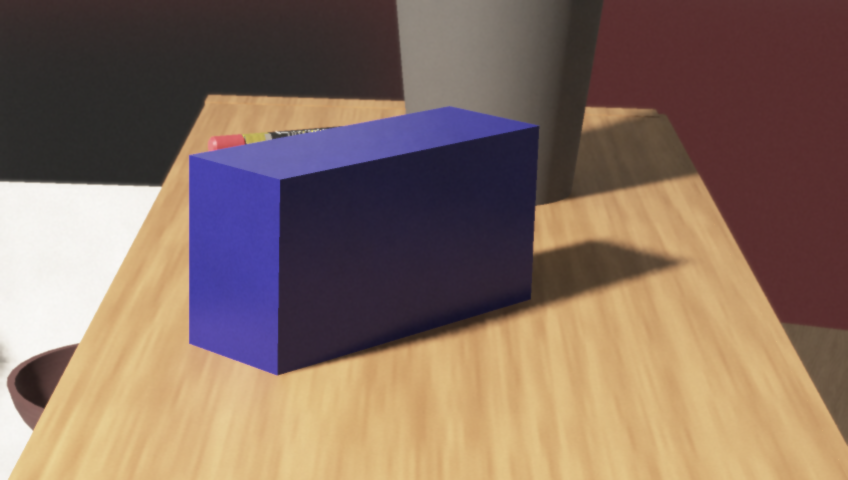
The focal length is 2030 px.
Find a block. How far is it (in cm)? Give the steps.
Location: (358, 235)
Edges: (343, 126), (384, 342)
Size in pixels = √((384 − 343)² + (342 − 126)²) = 220 px
Real size ≈ 6.3 cm
Depth = focal length × real size ÷ size in pixels = 2030 × 6.3 ÷ 220 = 58.1 cm
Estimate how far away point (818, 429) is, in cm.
49.9
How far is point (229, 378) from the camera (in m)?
0.52
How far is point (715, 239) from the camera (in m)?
0.67
